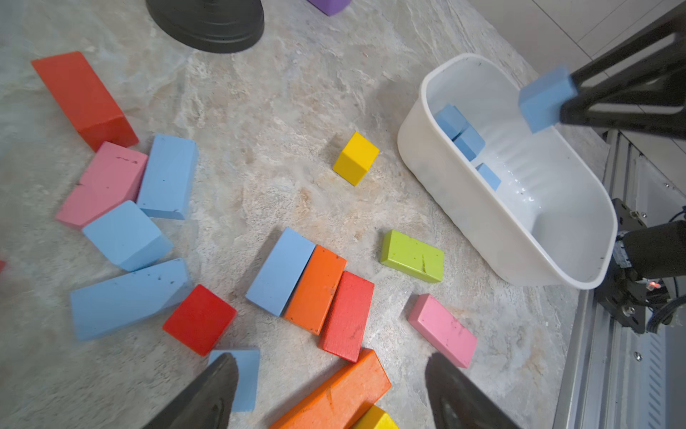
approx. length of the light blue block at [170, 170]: 6.0 cm
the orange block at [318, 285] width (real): 2.9 cm
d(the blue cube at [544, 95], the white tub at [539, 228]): 17.7 cm
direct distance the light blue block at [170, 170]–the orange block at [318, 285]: 13.5 cm
